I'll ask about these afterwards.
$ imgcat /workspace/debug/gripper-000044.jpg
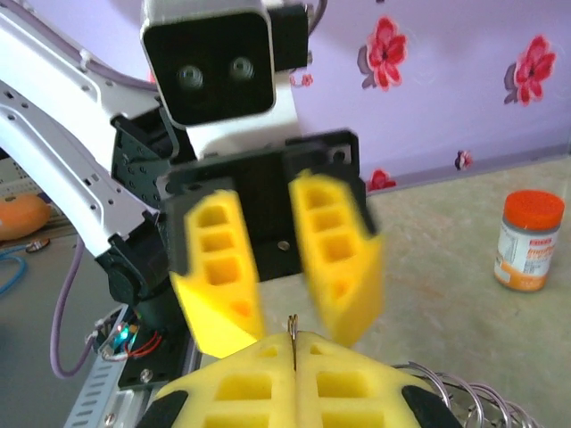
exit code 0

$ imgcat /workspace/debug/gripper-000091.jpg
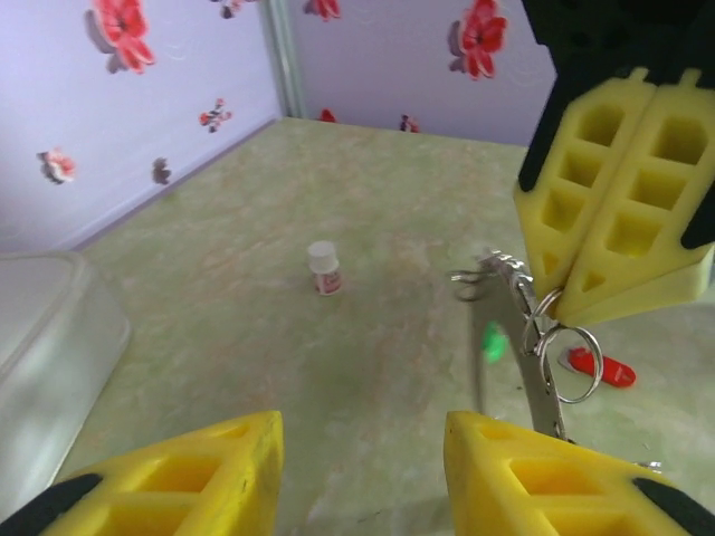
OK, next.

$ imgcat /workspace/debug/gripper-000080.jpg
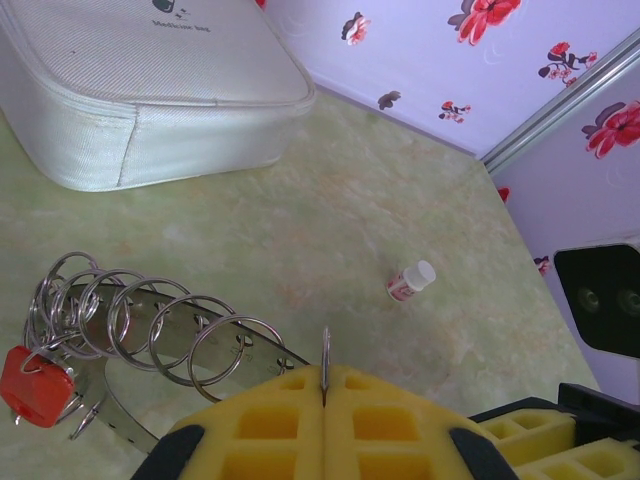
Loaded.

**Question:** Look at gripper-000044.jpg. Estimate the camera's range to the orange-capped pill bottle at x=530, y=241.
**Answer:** 36 cm

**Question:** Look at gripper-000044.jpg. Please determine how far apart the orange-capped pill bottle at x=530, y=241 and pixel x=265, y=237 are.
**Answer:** 32 cm

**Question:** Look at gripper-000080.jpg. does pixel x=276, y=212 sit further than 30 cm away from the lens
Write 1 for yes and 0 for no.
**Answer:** 1

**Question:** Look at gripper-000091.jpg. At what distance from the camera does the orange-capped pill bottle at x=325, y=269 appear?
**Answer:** 43 cm

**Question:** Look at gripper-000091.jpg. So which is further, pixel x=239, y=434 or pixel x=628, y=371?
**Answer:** pixel x=628, y=371

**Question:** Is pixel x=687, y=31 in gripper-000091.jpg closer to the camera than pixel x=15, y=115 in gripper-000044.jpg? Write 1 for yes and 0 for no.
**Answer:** 1

